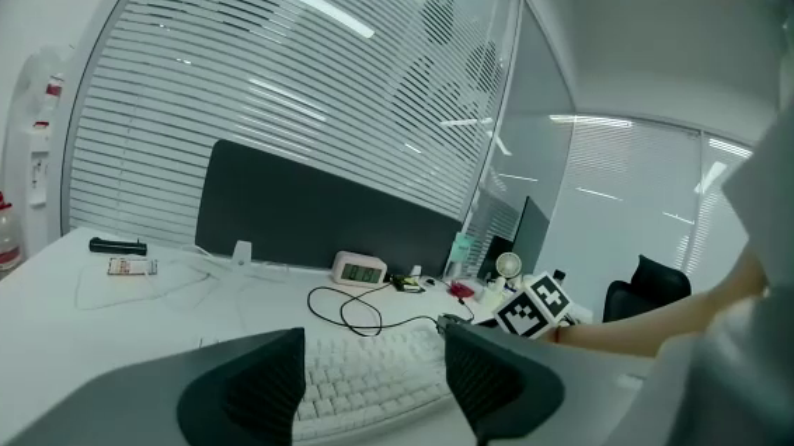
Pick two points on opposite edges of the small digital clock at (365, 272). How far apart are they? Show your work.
Real size ≈ 13.7 cm
Endpoints: (334, 266), (384, 276)
Size in the image = sqrt((384 - 334)^2 + (276 - 266)^2) = 51 px
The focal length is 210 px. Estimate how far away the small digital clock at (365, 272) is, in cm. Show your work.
Distance from the camera = focal length * real size / size in the image = 210 * 13.7 / 51 = 56.4 cm
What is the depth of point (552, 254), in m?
1.523
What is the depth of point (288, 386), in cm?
7.0
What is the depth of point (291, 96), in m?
0.426
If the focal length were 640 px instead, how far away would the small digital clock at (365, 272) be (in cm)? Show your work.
Distance from the camera = focal length * real size / size in the image = 640 * 13.7 / 51 = 171.9 cm
